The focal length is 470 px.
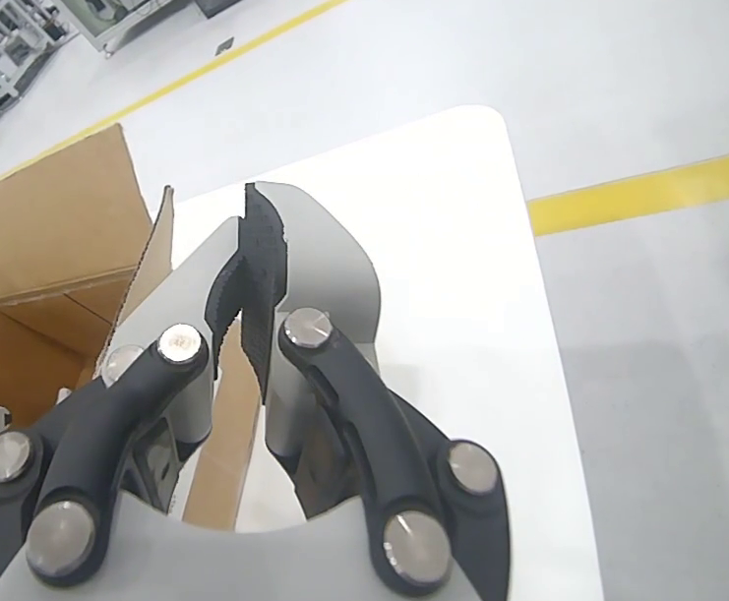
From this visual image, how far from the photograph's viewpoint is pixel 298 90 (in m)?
1.67

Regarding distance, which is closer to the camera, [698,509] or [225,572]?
[225,572]

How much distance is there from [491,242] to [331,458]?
35.4 cm

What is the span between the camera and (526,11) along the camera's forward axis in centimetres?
141.0

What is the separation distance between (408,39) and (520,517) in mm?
1595

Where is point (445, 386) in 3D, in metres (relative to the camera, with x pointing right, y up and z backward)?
(0.056, -0.063, -0.382)

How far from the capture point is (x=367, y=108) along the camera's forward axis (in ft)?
4.86

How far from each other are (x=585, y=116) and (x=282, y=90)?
1.05 m

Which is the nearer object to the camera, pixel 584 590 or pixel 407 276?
pixel 584 590

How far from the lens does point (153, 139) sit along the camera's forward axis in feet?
6.35

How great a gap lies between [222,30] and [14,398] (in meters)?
2.34

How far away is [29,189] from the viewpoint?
0.34 metres

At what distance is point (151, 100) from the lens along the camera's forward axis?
2141 mm

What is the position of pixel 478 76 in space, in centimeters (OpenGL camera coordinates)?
(33.1, 64.0, -136.7)

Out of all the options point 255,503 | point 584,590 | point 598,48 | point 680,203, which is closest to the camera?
point 584,590

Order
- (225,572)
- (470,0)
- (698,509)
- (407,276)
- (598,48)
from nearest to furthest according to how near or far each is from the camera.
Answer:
(225,572) < (407,276) < (698,509) < (598,48) < (470,0)

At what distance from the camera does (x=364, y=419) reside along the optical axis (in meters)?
0.08

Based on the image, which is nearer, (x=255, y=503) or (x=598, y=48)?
(x=255, y=503)

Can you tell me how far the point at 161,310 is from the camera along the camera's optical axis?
0.295ft

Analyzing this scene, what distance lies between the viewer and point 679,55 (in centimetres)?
115.4

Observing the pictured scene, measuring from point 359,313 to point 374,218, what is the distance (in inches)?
15.06

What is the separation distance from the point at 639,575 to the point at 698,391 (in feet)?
0.97

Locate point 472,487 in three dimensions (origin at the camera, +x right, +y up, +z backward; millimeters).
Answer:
(14, -26, -74)
